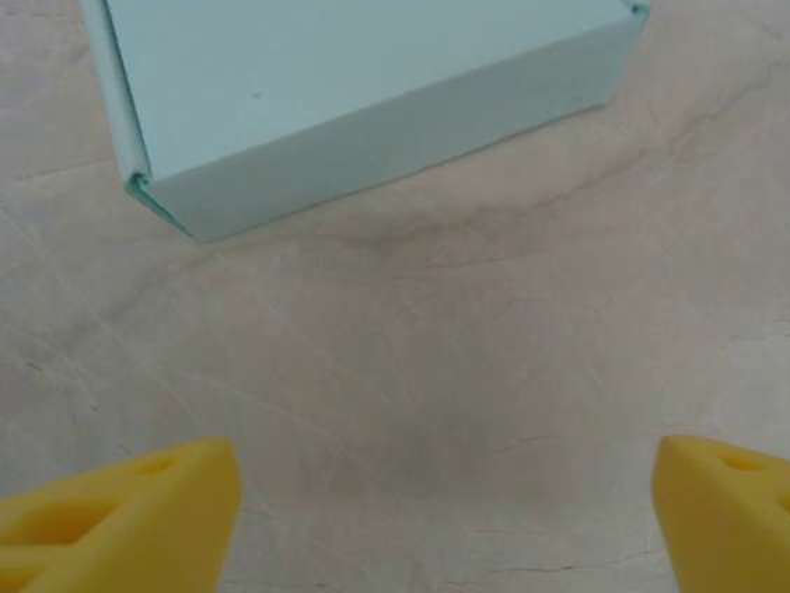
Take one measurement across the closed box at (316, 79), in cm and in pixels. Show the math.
Actual span ≈ 15.7 cm
Edges: (100, 79), (619, 79)
Apparent span = 619 - 100 = 519 px
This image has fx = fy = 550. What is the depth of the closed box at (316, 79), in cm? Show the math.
Distance = focal length * actual span / apparent span = 550 * 15.7 / 519 = 16.6 cm
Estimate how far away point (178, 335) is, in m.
0.169
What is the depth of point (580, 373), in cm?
16.6
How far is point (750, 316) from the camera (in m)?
0.172
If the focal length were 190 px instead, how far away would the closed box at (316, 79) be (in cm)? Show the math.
Distance = focal length * actual span / apparent span = 190 * 15.7 / 519 = 5.7 cm
